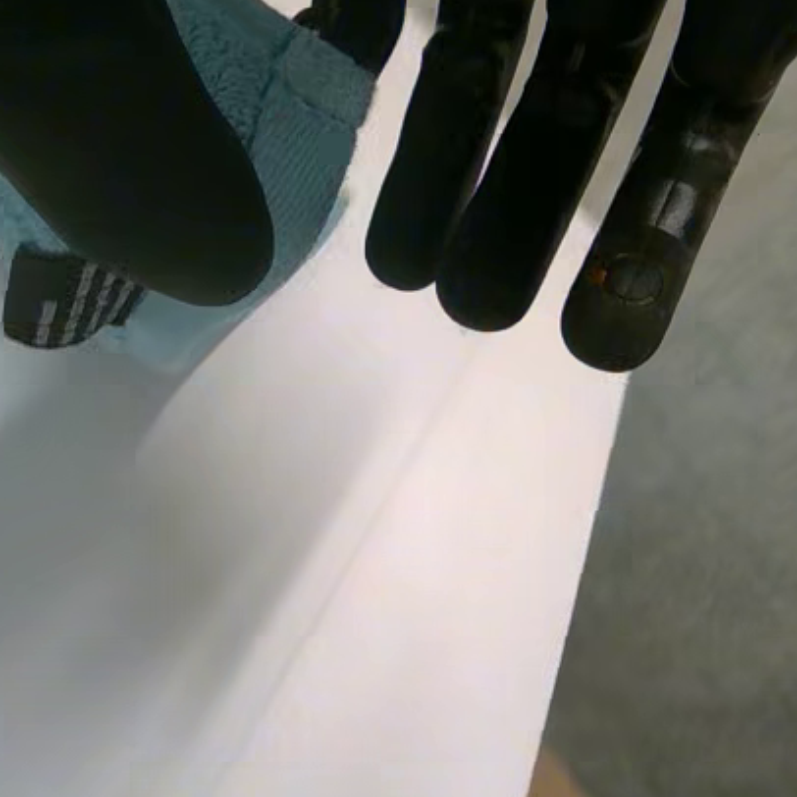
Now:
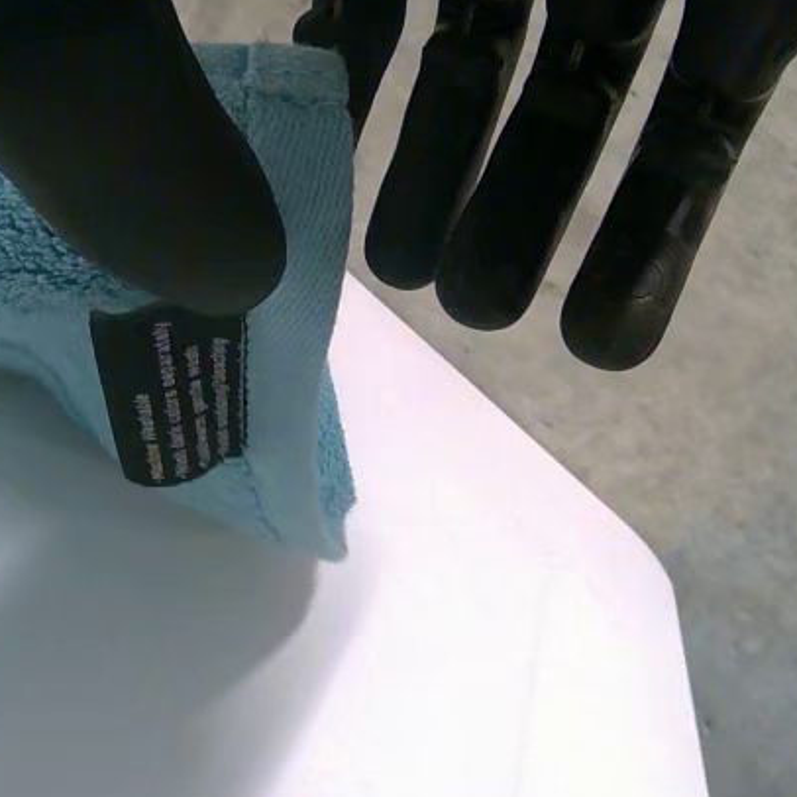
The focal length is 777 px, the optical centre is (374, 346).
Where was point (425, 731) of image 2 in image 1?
[384, 348]
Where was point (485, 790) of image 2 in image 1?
[422, 392]
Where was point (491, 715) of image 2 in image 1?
[440, 352]
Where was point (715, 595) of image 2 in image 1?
[683, 324]
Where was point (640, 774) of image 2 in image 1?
[555, 418]
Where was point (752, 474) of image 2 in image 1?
[736, 221]
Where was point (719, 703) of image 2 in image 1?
[670, 412]
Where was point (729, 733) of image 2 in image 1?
[673, 436]
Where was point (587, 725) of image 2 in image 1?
[521, 378]
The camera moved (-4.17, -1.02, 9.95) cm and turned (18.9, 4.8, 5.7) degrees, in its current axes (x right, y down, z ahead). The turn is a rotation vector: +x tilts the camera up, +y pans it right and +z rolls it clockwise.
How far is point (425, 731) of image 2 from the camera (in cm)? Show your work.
Match in image 1: (384, 348)
Lens distortion: small
Without the rotation = (384, 348) rotated by (-18.9, -4.8, -5.7) degrees = (331, 617)
Shift in y = 617 − 731 = -114 px
Pixels from centre = 617 − 346 = 271 px
Depth = (focal length × move down − pixels from centre × move ahead) / shift = (777 × (-1.02) − 271 × 9.95) / (-114) = (-792.54 − 2696.45) / (-114) = -3488.99 / (-114) = 30.6 cm
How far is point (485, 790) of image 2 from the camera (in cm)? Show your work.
Match in image 1: (422, 392)
Lens distortion: small
Without the rotation = (422, 392) rotated by (-18.9, -4.8, -5.7) degrees = (376, 662)
Shift in y = 662 − 790 = -128 px
Pixels from centre = 662 − 346 = 316 px
Depth = (focal length × move down − pixels from centre × move ahead) / shift = (777 × (-1.02) − 316 × 9.95) / (-128) = (-792.54 − 3144.2) / (-128) = -3936.74 / (-128) = 30.8 cm
